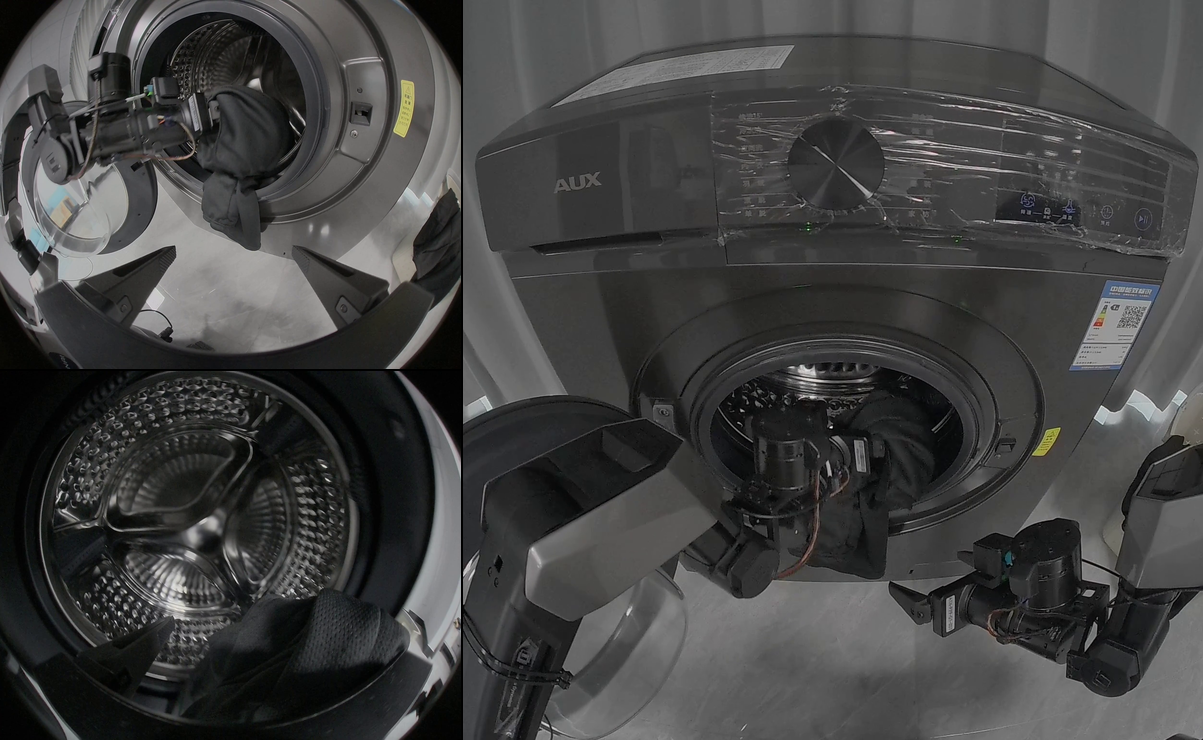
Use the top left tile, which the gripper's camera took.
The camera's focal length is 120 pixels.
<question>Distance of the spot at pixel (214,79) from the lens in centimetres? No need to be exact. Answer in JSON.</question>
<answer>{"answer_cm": 36}</answer>
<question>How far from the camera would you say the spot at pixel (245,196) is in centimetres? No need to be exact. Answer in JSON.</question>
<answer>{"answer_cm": 22}</answer>
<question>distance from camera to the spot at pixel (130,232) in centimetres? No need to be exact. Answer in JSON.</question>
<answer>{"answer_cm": 31}</answer>
